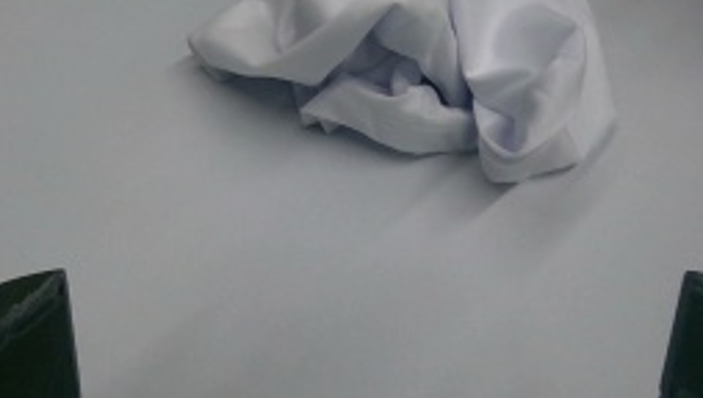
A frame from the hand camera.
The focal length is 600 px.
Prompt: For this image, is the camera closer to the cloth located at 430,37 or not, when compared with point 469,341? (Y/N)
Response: N.

